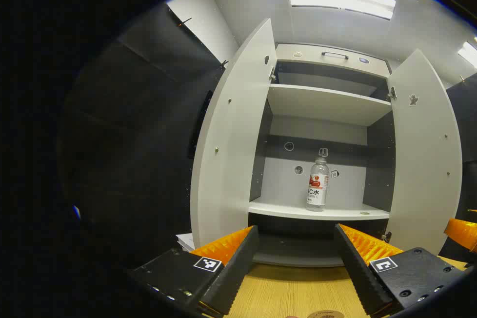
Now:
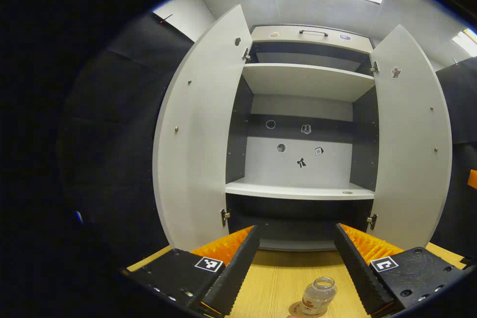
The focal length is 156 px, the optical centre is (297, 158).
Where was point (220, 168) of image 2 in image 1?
[246, 188]
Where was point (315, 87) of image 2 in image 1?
[335, 111]
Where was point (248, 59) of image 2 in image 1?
[273, 79]
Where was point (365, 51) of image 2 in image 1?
[382, 76]
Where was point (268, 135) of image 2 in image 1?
[286, 157]
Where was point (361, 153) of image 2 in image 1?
[375, 177]
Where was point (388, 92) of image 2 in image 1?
[405, 119]
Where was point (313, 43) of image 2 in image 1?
[334, 66]
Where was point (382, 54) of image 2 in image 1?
[399, 80]
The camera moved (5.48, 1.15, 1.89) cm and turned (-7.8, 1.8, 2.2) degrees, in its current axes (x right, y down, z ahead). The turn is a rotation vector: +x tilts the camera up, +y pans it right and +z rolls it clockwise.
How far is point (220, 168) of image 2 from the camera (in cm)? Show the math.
In image 1: (246, 188)
Lens distortion: too large to triangulate
Estimated depth ~ 35.6 cm
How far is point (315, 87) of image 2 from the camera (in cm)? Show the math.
In image 1: (335, 111)
Lens distortion: too large to triangulate
Estimated depth ~ 54.9 cm
